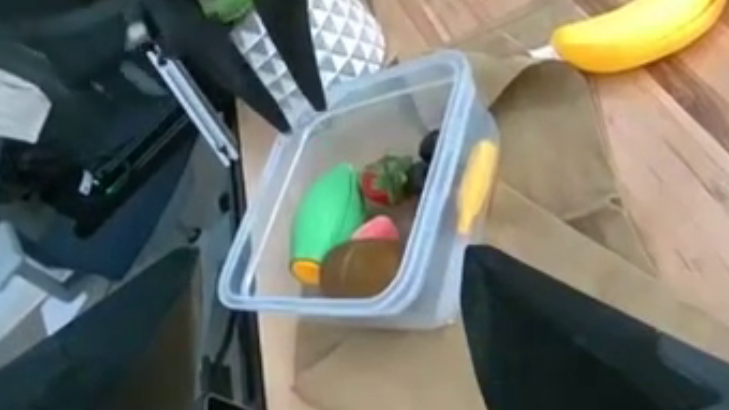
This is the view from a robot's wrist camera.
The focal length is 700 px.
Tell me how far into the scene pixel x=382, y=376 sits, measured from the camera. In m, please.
approximately 0.411 metres
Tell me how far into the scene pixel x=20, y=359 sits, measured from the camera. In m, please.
approximately 0.067 metres
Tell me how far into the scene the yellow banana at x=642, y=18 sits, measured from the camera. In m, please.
approximately 0.395 metres
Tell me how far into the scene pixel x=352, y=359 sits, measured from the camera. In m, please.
approximately 0.431 metres
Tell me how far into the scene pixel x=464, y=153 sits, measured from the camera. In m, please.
approximately 0.400 metres
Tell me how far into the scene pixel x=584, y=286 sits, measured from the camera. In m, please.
approximately 0.360 metres
